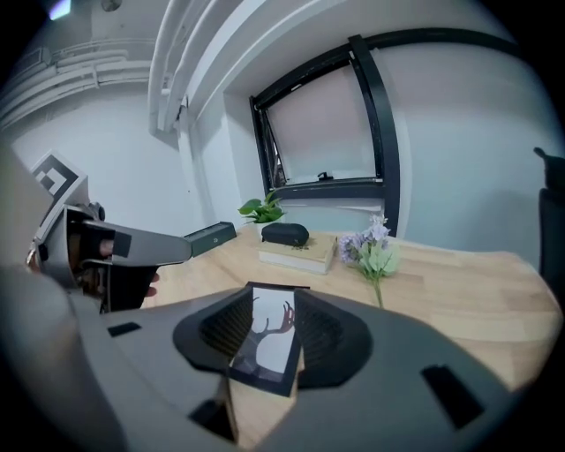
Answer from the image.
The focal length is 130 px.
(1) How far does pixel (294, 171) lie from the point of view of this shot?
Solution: 44.4 inches
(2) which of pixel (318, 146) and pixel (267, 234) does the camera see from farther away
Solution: pixel (318, 146)
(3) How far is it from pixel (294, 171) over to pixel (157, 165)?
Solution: 65.9 inches
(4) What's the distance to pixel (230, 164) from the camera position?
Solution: 36.9 inches
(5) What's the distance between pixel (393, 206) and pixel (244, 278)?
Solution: 29.2 inches
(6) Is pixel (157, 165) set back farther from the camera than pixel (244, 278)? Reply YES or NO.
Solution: YES
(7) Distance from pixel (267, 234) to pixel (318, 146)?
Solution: 33.3 inches
